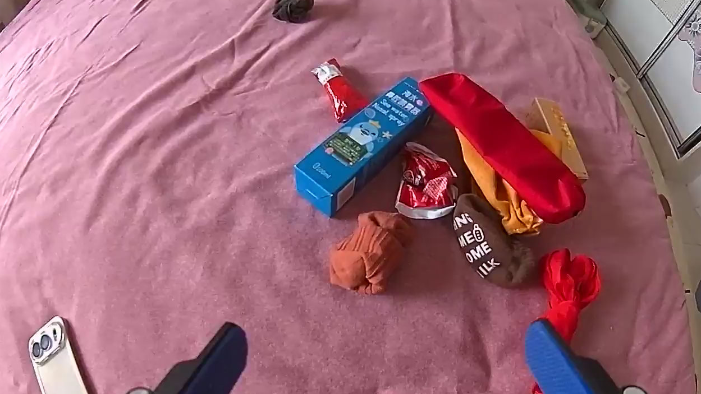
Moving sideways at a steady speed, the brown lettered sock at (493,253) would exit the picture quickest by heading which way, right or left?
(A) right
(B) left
A
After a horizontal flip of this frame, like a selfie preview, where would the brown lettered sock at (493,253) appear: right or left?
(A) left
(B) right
A
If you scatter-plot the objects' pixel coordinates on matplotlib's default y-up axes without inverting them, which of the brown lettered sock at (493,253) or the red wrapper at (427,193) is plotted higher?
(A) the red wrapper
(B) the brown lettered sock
B
